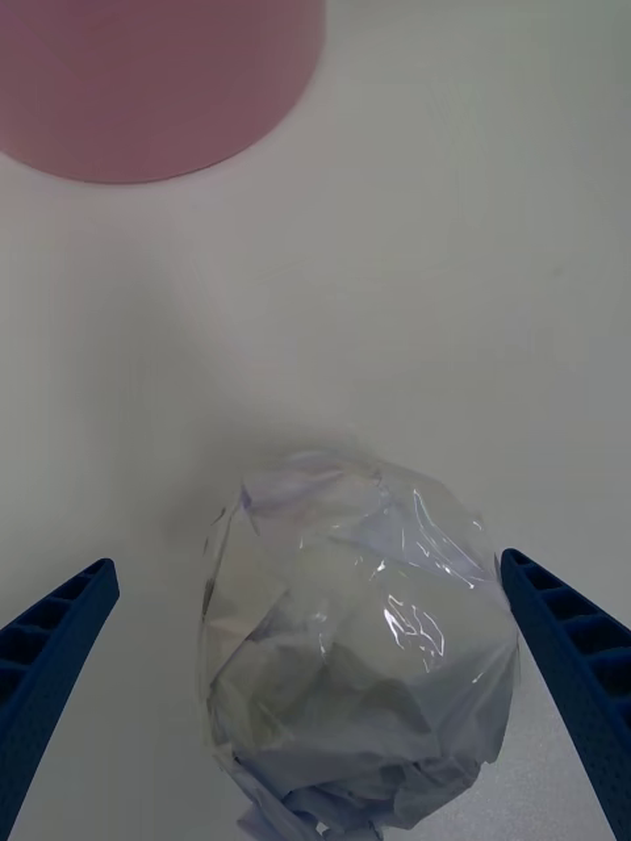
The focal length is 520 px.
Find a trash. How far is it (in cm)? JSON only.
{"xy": [355, 632], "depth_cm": 8.9}
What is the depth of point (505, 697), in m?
0.098
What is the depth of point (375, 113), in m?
0.195
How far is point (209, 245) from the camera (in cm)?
18.1
